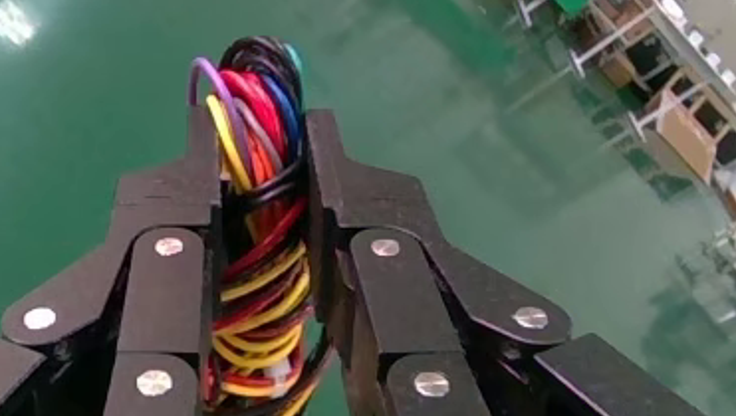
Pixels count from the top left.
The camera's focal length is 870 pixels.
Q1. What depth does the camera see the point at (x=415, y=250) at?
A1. The depth is 4.6 inches.

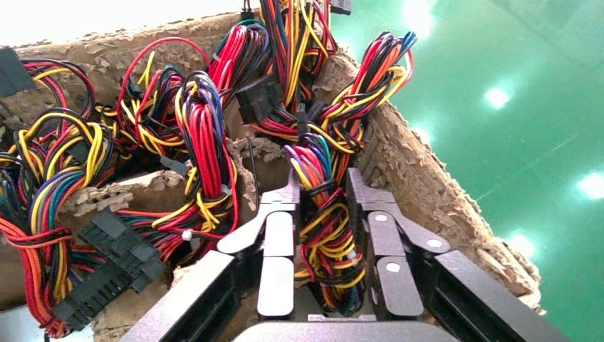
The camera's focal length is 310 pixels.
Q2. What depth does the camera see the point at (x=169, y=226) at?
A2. The depth is 7.4 inches.

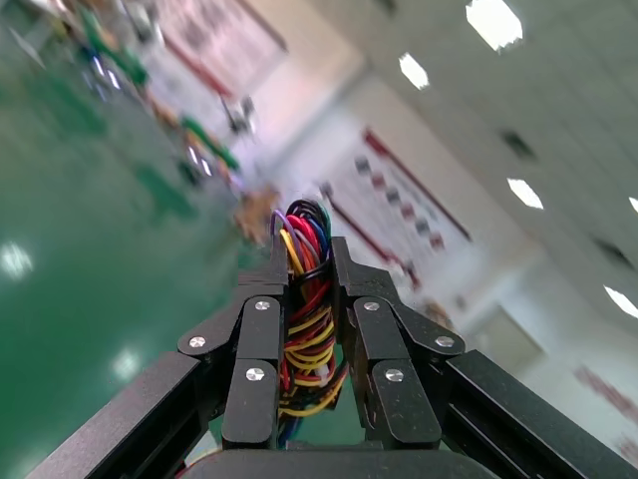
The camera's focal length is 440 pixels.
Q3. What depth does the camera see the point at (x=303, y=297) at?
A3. The depth is 5.8 inches.

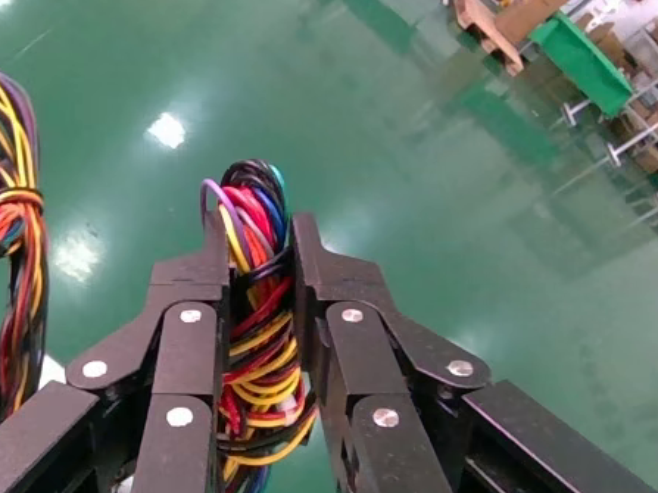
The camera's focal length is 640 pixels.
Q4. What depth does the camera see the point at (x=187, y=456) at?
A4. The depth is 3.2 inches.

